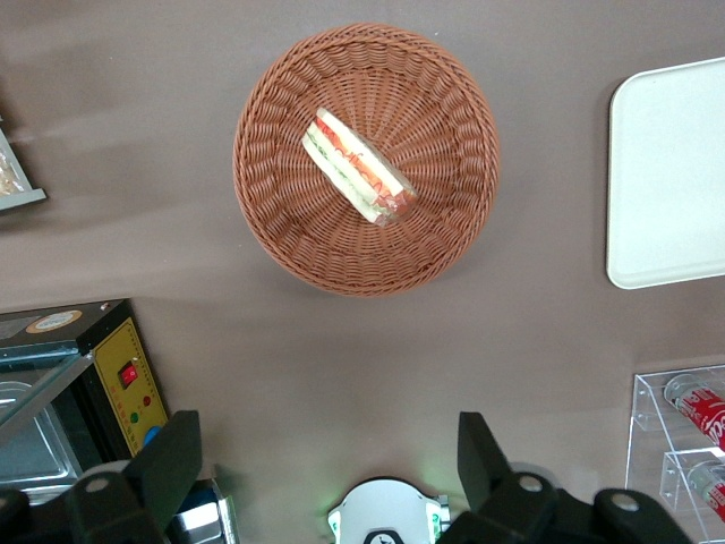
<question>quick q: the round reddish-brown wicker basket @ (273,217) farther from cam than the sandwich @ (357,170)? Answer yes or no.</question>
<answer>Yes</answer>
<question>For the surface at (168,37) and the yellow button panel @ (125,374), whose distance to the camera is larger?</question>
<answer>The yellow button panel @ (125,374)</answer>
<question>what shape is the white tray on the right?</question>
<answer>It's a rectangle with rounded corners.</answer>
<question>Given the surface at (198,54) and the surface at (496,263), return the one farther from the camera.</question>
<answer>The surface at (496,263)</answer>
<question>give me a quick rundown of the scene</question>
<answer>A wicker basket holding a wrapped sandwich sits on a plain grey-brown surface, with a white tray to its right. A black machine with a yellow control panel is at lower left, and a clear rack with red-labelled bottles is at lower right. Dark gripper parts and a rounded white device show along the bottom edge.</answer>
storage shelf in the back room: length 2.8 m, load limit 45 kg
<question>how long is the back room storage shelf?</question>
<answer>The storage shelf is 2.8 m long.</answer>
